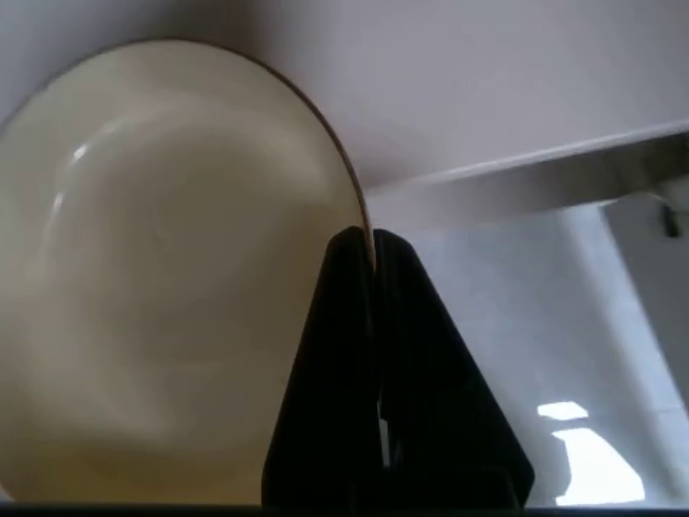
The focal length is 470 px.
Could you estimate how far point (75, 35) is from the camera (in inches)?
7.93

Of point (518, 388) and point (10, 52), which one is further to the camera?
point (518, 388)

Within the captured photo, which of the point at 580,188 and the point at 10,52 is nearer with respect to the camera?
the point at 10,52

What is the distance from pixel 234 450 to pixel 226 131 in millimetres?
100

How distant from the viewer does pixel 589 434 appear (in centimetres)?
52.8

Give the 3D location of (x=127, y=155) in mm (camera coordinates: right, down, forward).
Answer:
(-73, -34, 154)

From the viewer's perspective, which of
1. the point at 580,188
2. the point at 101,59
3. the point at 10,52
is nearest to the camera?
the point at 101,59

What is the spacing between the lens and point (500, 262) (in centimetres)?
53.9

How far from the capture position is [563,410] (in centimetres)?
53.2

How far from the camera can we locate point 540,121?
0.165m

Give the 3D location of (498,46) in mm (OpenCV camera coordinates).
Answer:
(55, -76, 167)

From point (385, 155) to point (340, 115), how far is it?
0.078 ft

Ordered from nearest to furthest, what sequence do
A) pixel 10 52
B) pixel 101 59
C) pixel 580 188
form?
pixel 101 59 < pixel 10 52 < pixel 580 188

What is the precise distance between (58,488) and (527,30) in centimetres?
21.3

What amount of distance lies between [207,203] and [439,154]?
0.277ft

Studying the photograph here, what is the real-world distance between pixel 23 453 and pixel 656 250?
0.390m

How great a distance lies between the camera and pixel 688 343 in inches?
13.66

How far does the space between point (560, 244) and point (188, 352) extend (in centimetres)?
47.3

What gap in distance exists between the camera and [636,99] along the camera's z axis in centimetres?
15.8

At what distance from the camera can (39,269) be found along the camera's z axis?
153 mm

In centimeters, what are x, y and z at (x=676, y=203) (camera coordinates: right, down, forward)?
(21.0, -3.5, 29.8)

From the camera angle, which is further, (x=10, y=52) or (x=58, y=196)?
(x=10, y=52)

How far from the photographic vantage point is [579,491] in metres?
0.533
